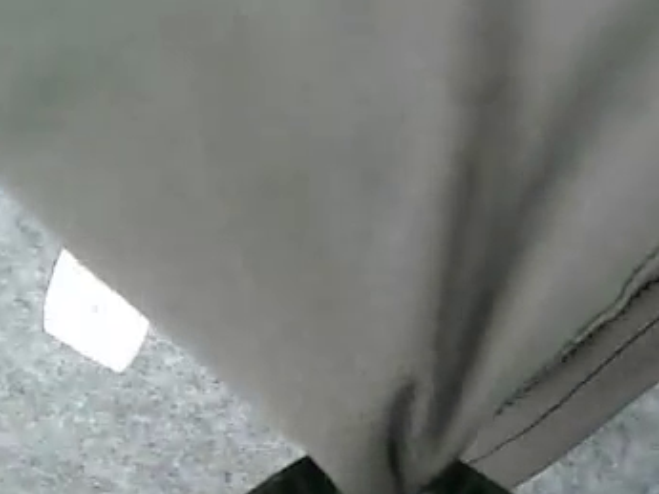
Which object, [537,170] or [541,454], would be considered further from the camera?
[541,454]

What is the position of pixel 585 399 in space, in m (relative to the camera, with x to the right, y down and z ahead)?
(0.051, 0.030, 0.165)

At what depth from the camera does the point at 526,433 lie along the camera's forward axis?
0.17m

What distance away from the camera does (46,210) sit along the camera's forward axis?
171 millimetres

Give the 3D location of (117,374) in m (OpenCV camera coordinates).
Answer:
(-0.046, 0.028, 0.194)

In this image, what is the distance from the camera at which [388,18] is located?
0.15m

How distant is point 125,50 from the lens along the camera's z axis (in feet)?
0.52

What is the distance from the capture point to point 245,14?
154mm

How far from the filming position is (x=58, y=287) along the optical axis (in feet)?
0.62

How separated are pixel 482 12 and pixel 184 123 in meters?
0.06

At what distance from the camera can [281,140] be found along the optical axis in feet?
0.52

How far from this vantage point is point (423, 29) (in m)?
0.15

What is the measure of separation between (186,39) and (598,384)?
0.325 ft

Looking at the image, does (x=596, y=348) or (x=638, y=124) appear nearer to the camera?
(x=638, y=124)

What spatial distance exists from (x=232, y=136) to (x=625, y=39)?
0.07 metres

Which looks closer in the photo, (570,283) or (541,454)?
(570,283)

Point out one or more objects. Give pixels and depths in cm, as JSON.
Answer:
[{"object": "small white tag", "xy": [94, 315], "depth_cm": 18.9}]
